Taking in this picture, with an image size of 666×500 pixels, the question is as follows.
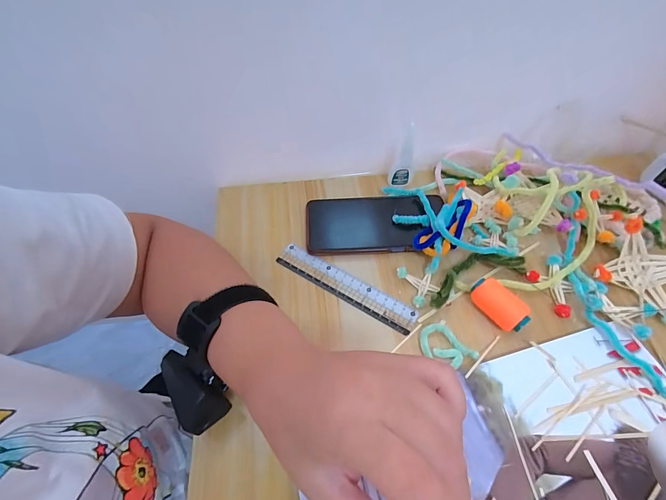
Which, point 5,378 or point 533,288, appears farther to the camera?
point 533,288

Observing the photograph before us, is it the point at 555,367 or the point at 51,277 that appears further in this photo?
the point at 555,367

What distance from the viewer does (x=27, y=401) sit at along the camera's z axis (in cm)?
18.5

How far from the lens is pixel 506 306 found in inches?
12.06

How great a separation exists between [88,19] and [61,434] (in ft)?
1.20

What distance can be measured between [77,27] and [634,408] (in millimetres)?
621

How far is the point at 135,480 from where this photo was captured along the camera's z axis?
21.2 cm

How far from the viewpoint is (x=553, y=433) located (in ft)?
0.87

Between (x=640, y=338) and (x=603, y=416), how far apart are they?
0.08m

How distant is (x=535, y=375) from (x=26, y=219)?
0.41 m

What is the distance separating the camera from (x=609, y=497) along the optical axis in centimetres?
24.3

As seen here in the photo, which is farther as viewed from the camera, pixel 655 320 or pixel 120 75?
pixel 120 75

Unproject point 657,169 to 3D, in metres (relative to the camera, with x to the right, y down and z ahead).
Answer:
(0.390, -0.097, 0.403)

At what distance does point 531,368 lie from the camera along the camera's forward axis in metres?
0.29

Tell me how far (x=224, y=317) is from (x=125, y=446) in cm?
9.9

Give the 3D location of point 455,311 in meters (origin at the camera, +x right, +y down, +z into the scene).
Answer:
(0.123, 0.062, 0.335)

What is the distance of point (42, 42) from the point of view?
1.197ft

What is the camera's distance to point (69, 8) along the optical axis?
0.32 m

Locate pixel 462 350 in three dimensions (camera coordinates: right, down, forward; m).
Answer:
(0.118, 0.092, 0.305)

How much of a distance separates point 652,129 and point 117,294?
64.5 cm

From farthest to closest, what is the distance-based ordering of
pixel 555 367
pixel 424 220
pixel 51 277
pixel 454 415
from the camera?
1. pixel 424 220
2. pixel 555 367
3. pixel 51 277
4. pixel 454 415

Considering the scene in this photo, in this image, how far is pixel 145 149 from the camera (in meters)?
0.52

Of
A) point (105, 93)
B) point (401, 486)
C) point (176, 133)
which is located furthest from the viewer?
point (176, 133)
